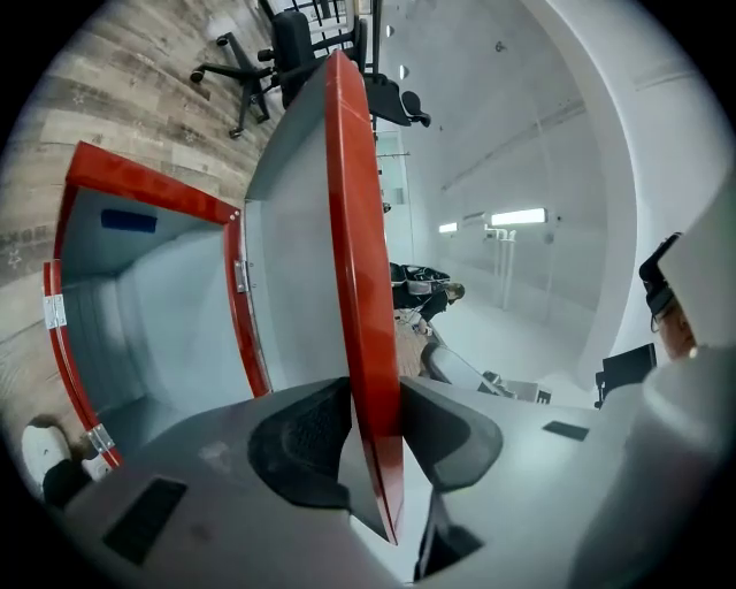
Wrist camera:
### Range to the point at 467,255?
3.97 m

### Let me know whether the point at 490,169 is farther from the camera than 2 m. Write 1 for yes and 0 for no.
1

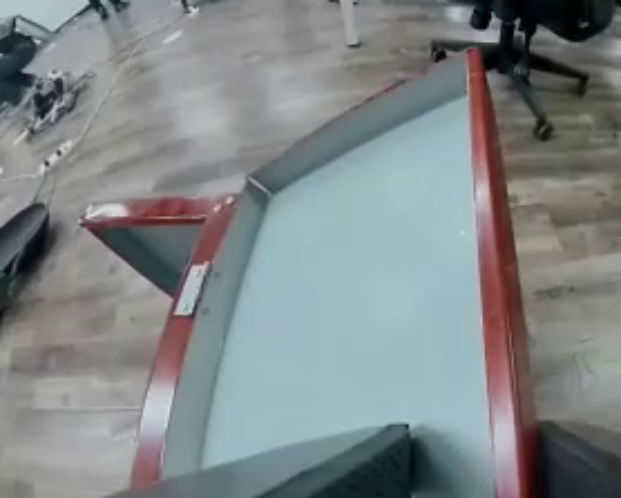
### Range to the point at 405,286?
0.13 m

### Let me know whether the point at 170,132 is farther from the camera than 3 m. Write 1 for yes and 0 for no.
0

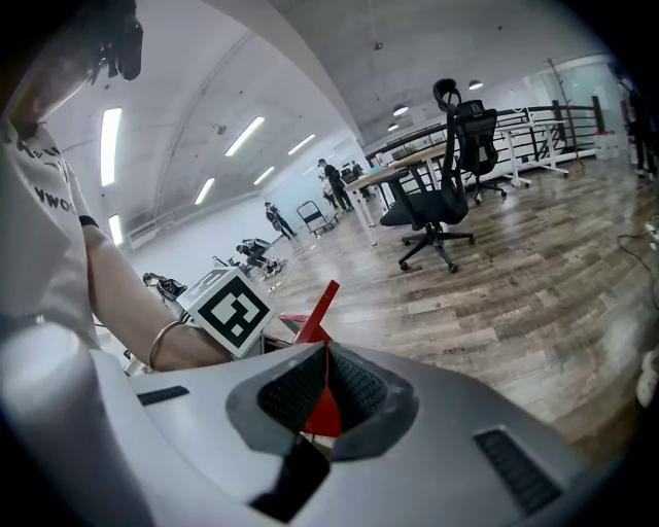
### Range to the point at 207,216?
4.71 m

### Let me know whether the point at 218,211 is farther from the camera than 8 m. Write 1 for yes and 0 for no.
0

